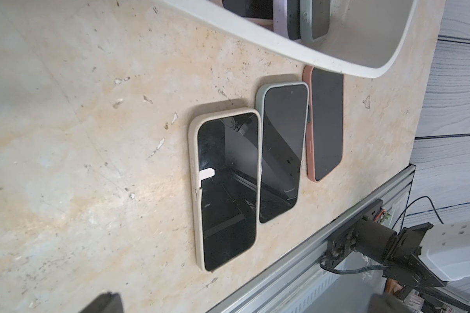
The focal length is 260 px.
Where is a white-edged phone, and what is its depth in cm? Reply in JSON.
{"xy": [224, 134], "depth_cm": 23.0}
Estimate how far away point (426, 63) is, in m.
0.55
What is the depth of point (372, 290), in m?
0.69
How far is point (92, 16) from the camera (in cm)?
15.3
